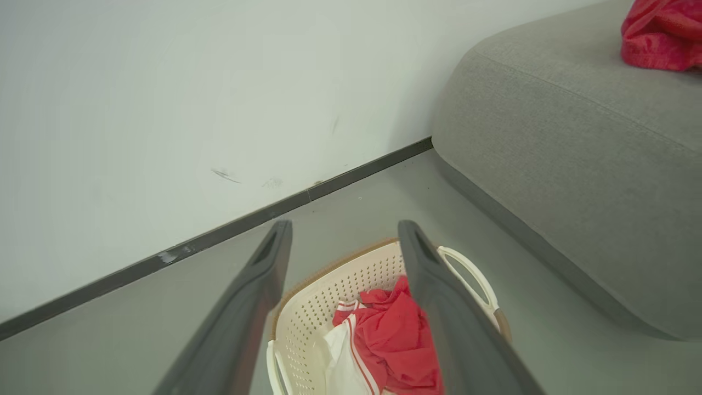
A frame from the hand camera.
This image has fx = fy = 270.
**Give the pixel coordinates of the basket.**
column 312, row 318

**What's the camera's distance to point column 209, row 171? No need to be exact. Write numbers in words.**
fifty-two centimetres

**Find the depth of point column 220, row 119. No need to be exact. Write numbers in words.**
forty-six centimetres

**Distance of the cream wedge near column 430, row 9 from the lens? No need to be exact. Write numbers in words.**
no cream wedge visible

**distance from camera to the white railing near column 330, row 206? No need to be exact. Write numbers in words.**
not in the image

